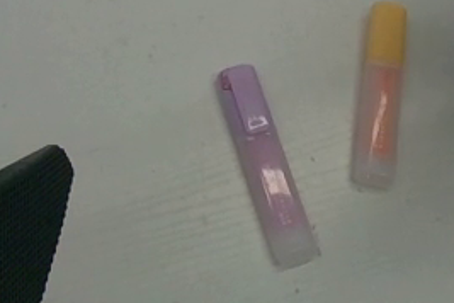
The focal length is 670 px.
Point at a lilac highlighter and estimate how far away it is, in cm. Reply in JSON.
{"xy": [262, 160], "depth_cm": 37.3}
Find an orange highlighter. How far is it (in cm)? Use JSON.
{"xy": [383, 60], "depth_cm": 40.7}
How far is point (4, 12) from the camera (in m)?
0.387
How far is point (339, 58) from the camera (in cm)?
41.9
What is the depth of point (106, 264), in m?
0.346
